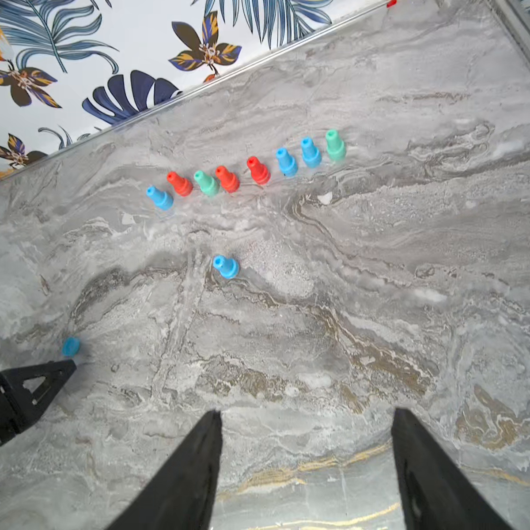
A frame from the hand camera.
* **gripper advance to level with the small blue plastic stamp at (312, 157):** 0.375 m
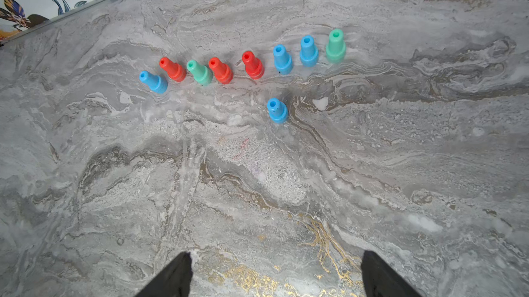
* **gripper advance to level with the small blue plastic stamp at (276, 107):** 0.185 m
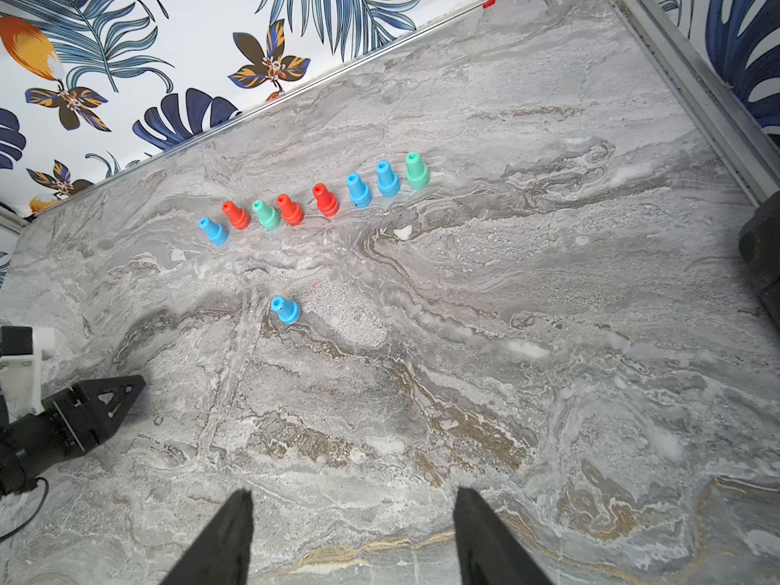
* **gripper advance to level with the small blue plastic stamp at (387, 176):** 0.377 m
